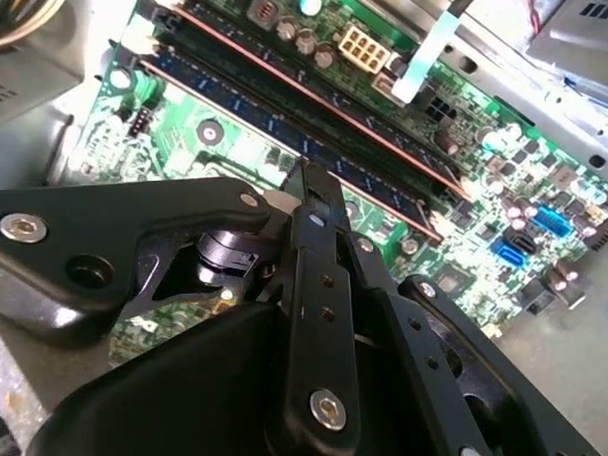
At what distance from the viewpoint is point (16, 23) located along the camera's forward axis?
16.9 cm

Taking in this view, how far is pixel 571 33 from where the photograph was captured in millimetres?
172

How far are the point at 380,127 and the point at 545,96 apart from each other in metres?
0.088

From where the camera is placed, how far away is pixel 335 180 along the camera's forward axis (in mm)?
153

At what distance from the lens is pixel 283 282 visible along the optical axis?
0.309ft

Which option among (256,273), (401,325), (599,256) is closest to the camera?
(401,325)

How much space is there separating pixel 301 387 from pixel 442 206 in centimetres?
16.3

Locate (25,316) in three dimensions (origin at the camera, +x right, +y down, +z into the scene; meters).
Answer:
(-0.039, 0.012, 0.064)

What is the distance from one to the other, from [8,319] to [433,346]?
72 mm

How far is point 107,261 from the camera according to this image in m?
0.071

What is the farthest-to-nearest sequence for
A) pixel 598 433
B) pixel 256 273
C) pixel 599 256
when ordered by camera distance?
pixel 599 256
pixel 598 433
pixel 256 273

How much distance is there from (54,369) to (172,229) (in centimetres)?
3.4

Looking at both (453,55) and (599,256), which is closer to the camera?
(453,55)

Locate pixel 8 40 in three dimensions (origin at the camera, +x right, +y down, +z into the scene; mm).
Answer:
(-115, -73, 170)

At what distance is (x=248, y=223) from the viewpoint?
107 mm

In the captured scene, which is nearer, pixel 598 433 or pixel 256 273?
pixel 256 273

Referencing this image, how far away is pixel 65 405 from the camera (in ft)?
0.182

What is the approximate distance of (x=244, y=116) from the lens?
0.562 ft

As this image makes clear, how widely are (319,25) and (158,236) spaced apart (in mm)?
128

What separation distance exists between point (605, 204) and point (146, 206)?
0.223 metres

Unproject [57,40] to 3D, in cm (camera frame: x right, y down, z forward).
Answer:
(-10.7, -8.1, 19.0)

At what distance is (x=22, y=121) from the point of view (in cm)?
15.9

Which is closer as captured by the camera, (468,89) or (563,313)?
(468,89)
